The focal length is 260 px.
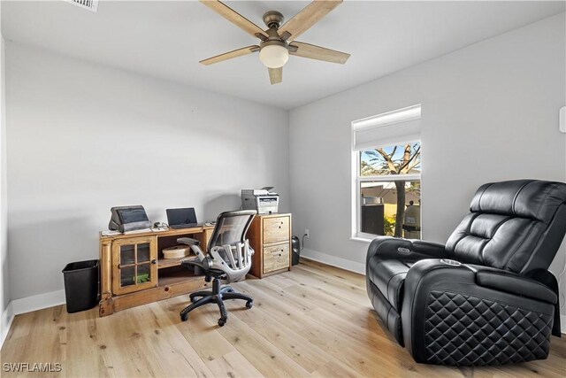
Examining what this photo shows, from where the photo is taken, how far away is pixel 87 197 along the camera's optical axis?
272cm

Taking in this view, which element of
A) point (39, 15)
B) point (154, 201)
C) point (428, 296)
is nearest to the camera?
point (428, 296)

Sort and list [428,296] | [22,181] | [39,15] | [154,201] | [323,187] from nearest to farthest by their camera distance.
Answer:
[428,296] < [39,15] < [22,181] < [154,201] < [323,187]

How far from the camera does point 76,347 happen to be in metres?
1.86

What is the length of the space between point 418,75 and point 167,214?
10.3 feet

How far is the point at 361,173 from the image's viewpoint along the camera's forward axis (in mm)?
3580

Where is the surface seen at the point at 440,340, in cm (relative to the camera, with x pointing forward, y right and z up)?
(156, 93, -89)

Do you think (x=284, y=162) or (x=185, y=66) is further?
(x=284, y=162)

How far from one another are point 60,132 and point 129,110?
2.24 feet

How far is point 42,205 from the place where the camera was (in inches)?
98.1

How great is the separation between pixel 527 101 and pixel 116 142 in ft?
12.8

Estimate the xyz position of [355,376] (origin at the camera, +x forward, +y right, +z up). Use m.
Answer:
(1.56, 0.43, -1.11)

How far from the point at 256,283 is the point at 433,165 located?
2.34 m

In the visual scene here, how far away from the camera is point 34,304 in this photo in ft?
7.98

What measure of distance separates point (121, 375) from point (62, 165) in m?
2.06

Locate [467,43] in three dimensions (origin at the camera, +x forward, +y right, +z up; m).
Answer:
(2.44, 1.70, 1.33)

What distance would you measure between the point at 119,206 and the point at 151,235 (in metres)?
0.56

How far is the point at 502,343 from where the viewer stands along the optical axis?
154 centimetres

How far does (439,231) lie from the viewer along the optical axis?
8.89ft

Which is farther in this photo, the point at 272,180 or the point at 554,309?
the point at 272,180

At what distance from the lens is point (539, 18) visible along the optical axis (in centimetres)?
208

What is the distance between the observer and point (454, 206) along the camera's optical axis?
102 inches

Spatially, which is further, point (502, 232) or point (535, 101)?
point (535, 101)
